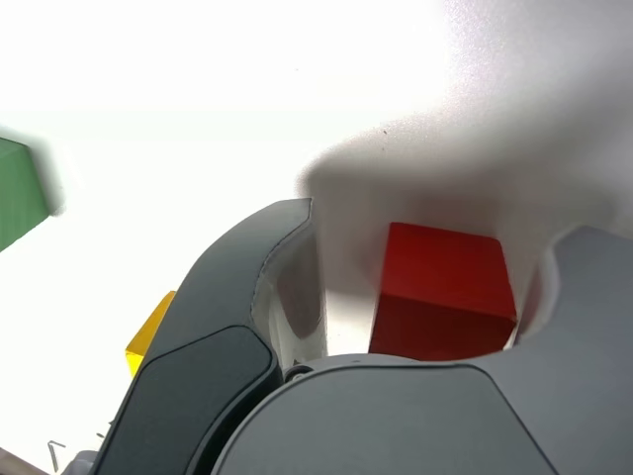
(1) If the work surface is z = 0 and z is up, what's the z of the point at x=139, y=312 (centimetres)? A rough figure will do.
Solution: about 0 cm
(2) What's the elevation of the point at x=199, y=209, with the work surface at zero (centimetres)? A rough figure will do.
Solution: about 0 cm
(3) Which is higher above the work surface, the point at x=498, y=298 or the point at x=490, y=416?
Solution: the point at x=490, y=416
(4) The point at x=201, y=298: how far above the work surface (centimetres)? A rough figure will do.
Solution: about 7 cm
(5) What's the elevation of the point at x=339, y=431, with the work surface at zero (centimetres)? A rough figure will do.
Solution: about 10 cm
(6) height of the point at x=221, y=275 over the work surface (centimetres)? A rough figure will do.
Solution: about 7 cm
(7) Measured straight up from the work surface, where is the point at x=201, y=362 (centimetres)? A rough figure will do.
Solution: about 9 cm
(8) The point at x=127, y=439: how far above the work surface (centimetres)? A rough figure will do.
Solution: about 10 cm
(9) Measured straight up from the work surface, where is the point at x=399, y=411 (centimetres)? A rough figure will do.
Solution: about 9 cm
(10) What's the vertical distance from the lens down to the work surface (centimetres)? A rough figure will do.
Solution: about 12 cm
